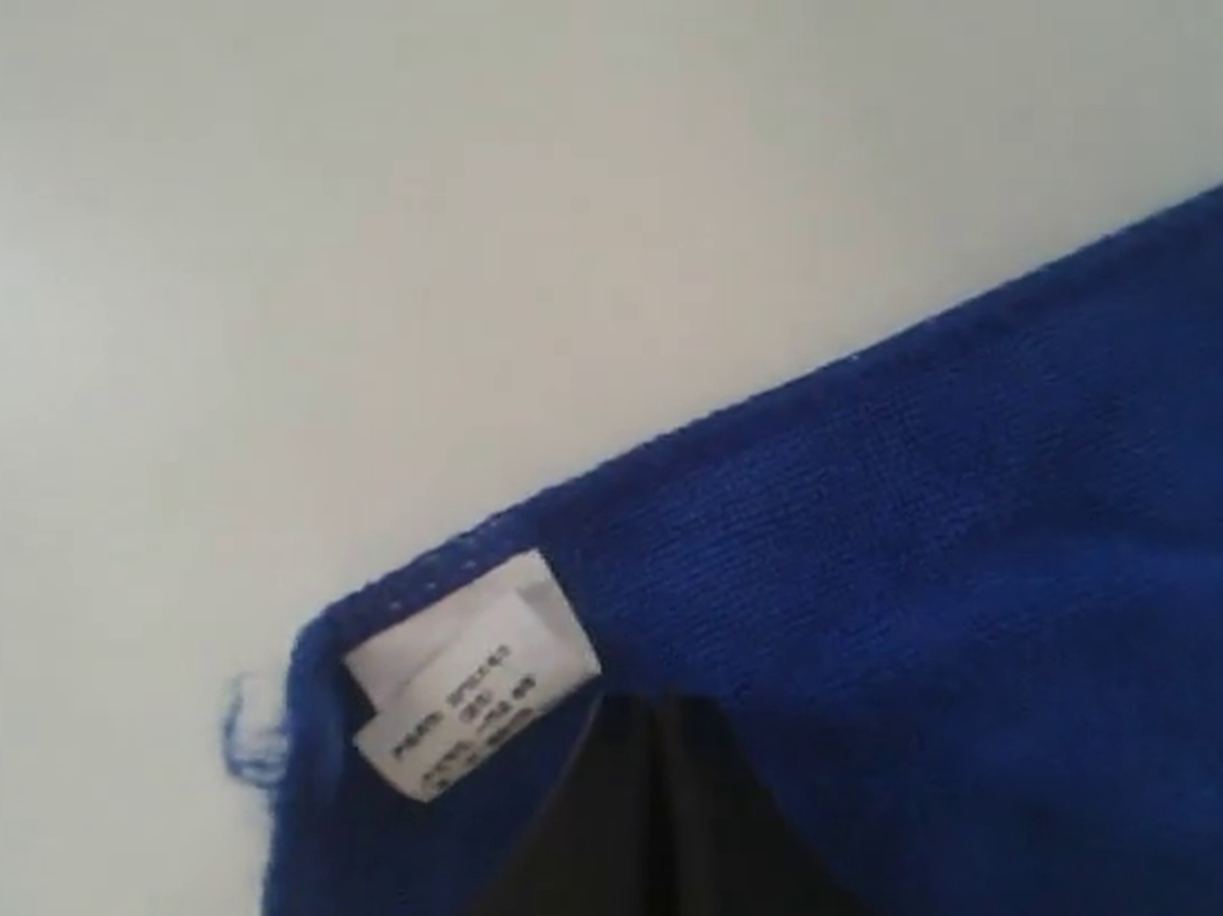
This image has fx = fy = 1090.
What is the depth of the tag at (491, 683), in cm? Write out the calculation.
Actual size ≈ 2.7 cm
Opposite edges: (385, 777), (554, 629)
Apparent size = √((554 - 385)² + (777 - 629)²) = 225 px
Depth = focal length · actual size / apparent size = 1090 · 2.7 / 225 = 13.1 cm
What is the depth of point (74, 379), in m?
0.153
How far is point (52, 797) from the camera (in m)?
0.149
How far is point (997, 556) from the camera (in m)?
0.137
